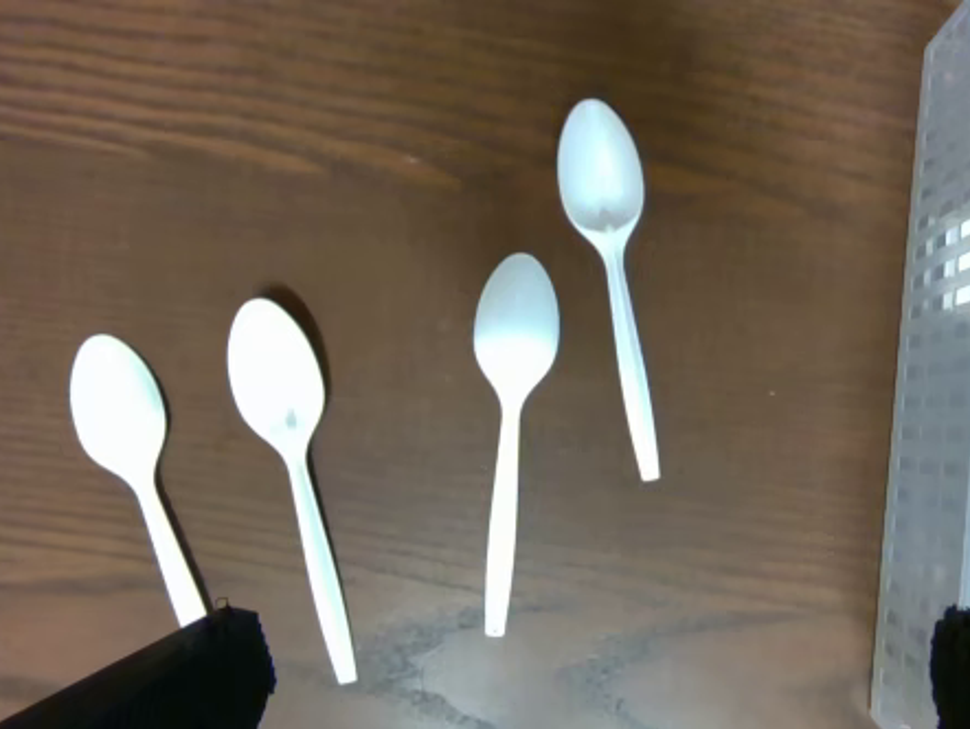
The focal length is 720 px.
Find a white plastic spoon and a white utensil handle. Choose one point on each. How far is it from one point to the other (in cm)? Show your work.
White plastic spoon: pixel (275, 374), depth ≈ 30.5 cm
White utensil handle: pixel (330, 604), depth ≈ 30.9 cm
Offset across the image ≈ 10.3 cm
Depth offset = 30.9 - 30.5 = 0.4 cm
Straight-line distance = sqrt(offset across the image^2 + depth offset^2) = sqrt(10.3^2 + 0.4^2) = 10.3 cm
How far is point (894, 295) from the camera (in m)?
0.33
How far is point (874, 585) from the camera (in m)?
0.33
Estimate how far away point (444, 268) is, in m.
0.32
